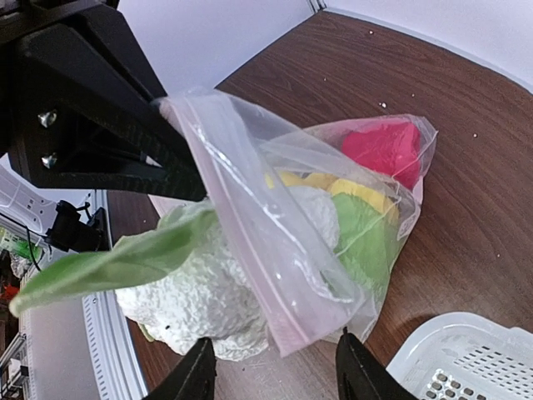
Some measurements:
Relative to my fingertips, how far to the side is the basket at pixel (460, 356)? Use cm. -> Right: 14.8cm
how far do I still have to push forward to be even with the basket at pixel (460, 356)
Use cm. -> Approx. 3.9cm
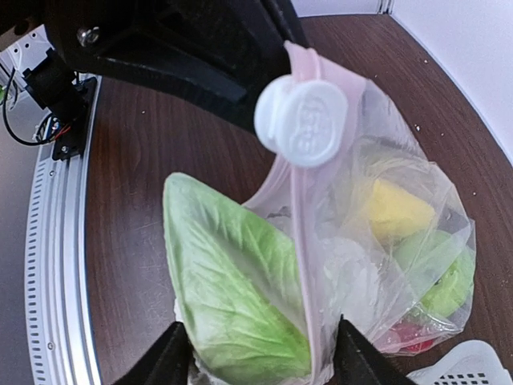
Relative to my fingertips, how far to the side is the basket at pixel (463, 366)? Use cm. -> Right: 18.3cm
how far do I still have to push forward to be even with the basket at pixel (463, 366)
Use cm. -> Approx. 2.3cm
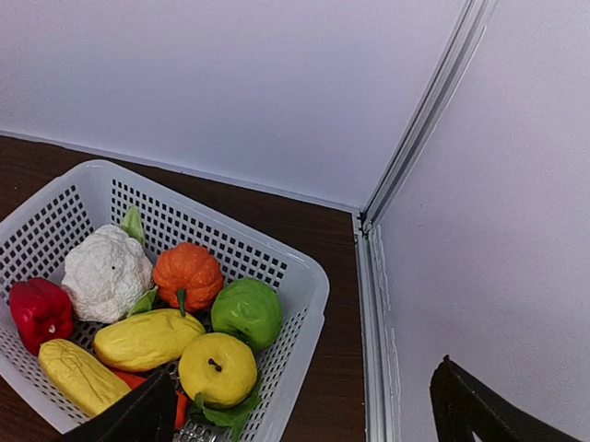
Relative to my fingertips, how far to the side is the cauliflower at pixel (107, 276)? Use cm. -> Left: 20.0cm
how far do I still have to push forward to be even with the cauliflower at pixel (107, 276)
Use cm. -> Approx. 16.7cm
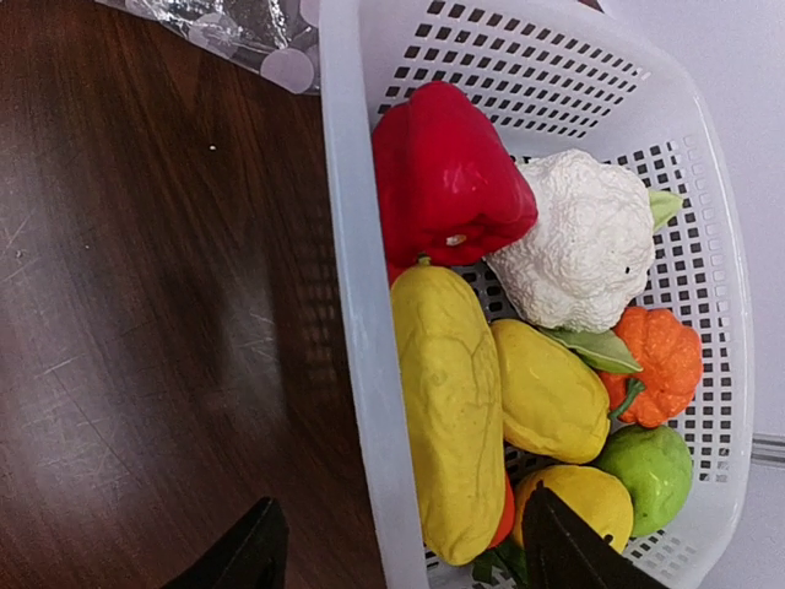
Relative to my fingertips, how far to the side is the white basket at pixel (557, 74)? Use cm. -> Right: 8.8cm
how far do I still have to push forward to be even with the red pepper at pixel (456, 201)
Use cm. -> Approx. 9.2cm
